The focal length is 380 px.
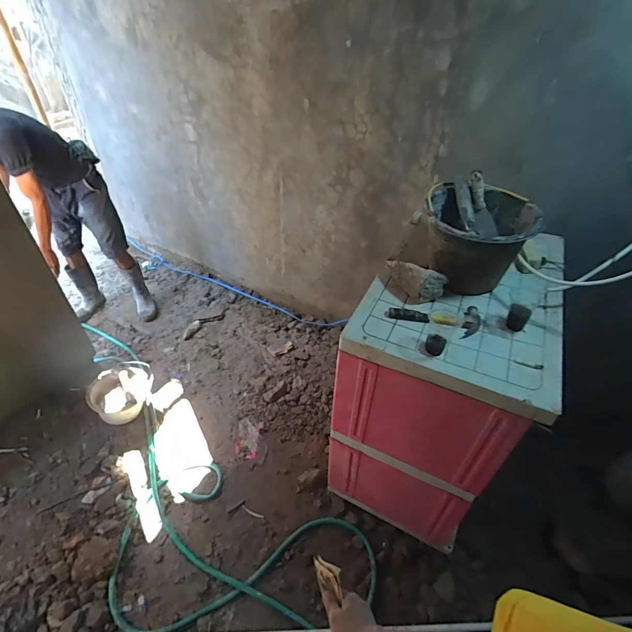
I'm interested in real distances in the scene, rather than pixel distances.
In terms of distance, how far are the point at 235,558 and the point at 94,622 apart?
44.5 centimetres

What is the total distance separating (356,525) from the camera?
4.664ft

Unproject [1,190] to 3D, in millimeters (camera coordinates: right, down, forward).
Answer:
(-1057, -421, 1266)

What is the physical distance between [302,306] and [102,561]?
1424mm

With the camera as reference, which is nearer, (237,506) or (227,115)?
(237,506)

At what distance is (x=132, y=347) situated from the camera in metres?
2.103

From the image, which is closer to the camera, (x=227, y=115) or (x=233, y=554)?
(x=233, y=554)

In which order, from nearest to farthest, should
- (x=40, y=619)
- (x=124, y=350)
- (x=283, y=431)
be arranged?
1. (x=40, y=619)
2. (x=283, y=431)
3. (x=124, y=350)

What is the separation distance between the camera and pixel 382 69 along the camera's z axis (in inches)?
49.57

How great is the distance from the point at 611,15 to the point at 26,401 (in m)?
2.363

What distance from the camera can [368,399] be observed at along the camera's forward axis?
0.986 m

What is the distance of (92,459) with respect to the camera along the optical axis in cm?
152.8

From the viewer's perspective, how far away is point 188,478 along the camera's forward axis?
1.519 metres

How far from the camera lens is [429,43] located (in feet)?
3.759

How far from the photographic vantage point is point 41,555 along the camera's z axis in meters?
1.273

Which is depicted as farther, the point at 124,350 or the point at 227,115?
the point at 124,350

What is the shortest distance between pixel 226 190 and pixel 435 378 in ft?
5.210

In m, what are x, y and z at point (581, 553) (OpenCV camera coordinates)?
(0.918, 0.822, 1.303)

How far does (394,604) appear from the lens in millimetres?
1240

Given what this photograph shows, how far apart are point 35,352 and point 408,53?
1.813m

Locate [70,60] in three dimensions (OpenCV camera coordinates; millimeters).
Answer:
(-1375, -1430, 2111)

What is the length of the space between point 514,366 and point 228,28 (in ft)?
5.216

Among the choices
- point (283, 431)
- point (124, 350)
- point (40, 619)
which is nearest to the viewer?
point (40, 619)
